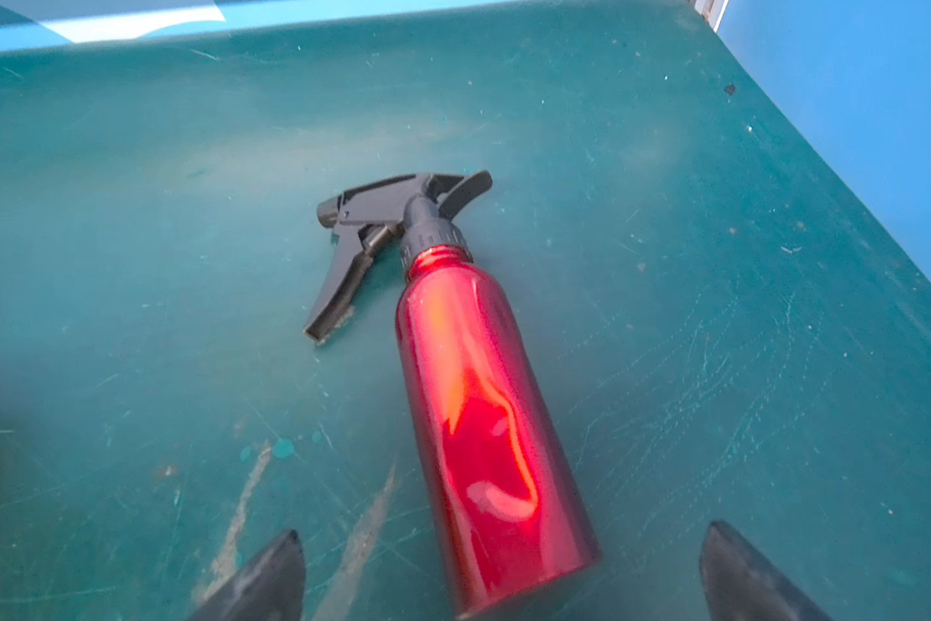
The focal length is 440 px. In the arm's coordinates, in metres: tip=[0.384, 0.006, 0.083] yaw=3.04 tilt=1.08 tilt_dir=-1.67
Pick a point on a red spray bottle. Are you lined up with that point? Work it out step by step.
Red spray bottle: pixel (505, 500)
Going straight down, the gripper lands at: (484, 578)
Offset right in the picture ~ 0.006 m
Offset up in the picture ~ 0.019 m
Picture right, in the arm's axes = (cos(yaw), sin(yaw)) = (cos(3.04), sin(3.04)) = (-0.995, 0.101)
Picture up, in the arm's axes = (-sin(yaw), cos(yaw)) = (-0.101, -0.995)
Move = offset right * picture right + offset up * picture up = 0.006 * (-0.995, 0.101) + 0.019 * (-0.101, -0.995) = (-0.008, -0.018) m
New position = tip + move = (0.384, 0.006) + (-0.008, -0.018) = (0.376, -0.012) m
Distance to move = sqrt((-0.008)**2 + (-0.018)**2) = 0.01970 m
Lined up (within 0.02 m)? 0.01970 < 0.02, so yes
